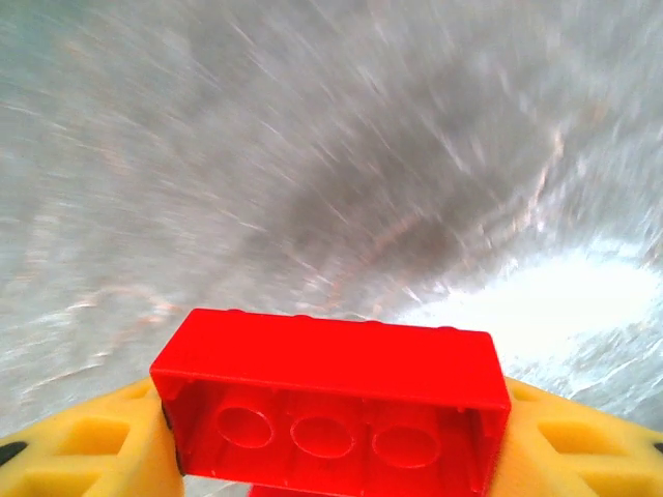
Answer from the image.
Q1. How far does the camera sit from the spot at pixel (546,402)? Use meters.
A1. 0.076

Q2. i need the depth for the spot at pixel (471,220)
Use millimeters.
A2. 118

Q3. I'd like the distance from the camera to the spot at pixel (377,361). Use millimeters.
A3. 70

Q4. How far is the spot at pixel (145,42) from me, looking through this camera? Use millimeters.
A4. 120

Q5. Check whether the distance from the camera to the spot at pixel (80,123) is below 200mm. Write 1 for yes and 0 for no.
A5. 1

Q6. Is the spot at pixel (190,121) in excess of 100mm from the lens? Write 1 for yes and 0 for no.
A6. 1

